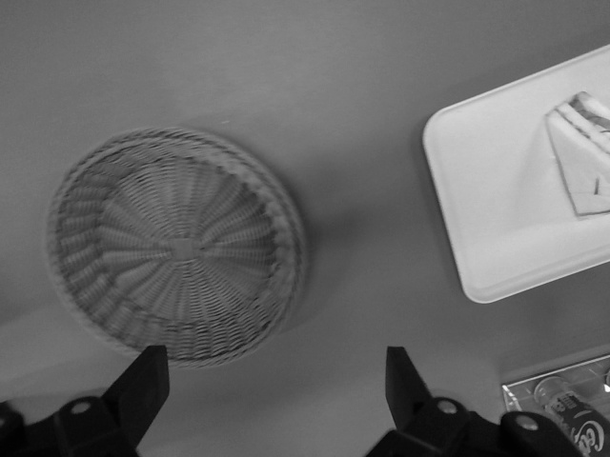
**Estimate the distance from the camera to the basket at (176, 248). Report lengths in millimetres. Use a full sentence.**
The estimated depth of the basket at (176, 248) from the camera is 456mm.

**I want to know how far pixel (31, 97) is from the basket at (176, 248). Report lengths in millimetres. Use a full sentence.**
The straight-line distance between pixel (31, 97) and the basket at (176, 248) is 230mm.

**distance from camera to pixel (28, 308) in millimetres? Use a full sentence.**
Relative to the camera, pixel (28, 308) sits at a depth of 489mm.

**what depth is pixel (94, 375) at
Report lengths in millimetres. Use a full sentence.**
The distance between the lens and pixel (94, 375) is 523mm.

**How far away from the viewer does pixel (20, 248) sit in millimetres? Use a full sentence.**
Pixel (20, 248) has a depth from the camera of 464mm.

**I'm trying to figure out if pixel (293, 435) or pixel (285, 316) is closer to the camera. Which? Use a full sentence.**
From the camera's viewpoint, the closer of pixel (293, 435) and pixel (285, 316) is pixel (285, 316).

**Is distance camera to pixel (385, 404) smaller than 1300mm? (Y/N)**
Y

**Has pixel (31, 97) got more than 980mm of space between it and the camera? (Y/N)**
N

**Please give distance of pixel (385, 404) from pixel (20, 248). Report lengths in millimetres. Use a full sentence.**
A straight line from pixel (385, 404) to pixel (20, 248) would be 544mm long.

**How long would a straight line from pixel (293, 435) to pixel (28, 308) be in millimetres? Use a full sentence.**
A straight line from pixel (293, 435) to pixel (28, 308) would be 416mm long.

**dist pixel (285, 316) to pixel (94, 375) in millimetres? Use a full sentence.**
Pixel (94, 375) lies at a distance from pixel (285, 316) of about 307mm.

